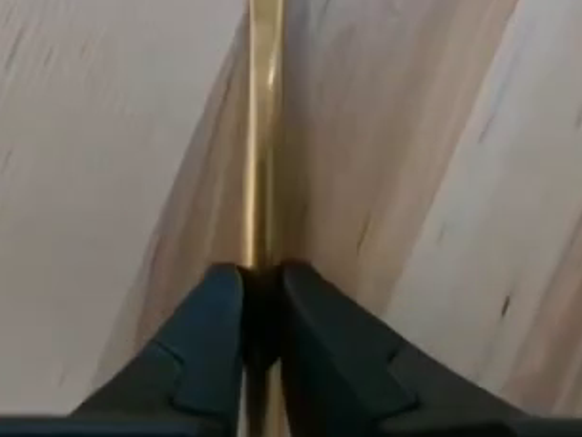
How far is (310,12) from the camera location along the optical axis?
0.09 meters

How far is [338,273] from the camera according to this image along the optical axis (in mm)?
98

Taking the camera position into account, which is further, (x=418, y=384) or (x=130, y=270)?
(x=130, y=270)

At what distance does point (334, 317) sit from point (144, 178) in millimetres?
35

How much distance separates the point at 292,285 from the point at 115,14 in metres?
0.05

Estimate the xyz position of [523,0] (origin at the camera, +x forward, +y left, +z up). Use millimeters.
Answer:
(95, -34, 32)

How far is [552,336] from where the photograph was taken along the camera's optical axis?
10.3 cm

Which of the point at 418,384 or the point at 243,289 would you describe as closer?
the point at 418,384

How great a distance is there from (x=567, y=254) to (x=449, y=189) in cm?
2.1

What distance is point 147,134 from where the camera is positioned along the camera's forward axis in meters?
0.09

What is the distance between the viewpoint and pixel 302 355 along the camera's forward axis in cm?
8.3

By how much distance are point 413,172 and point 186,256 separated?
0.121ft

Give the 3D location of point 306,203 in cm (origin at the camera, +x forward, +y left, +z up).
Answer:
(9.5, -0.2, 0.2)

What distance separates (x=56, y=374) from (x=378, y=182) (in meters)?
0.06

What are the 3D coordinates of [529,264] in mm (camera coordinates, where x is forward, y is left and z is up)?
(101, -36, -7)

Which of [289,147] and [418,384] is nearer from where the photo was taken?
[418,384]

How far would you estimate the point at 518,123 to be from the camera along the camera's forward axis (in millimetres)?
98

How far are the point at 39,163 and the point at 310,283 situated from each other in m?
0.04

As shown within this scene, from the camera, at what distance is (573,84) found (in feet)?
0.32

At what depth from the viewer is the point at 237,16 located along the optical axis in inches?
3.54

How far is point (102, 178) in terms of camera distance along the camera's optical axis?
0.09 m
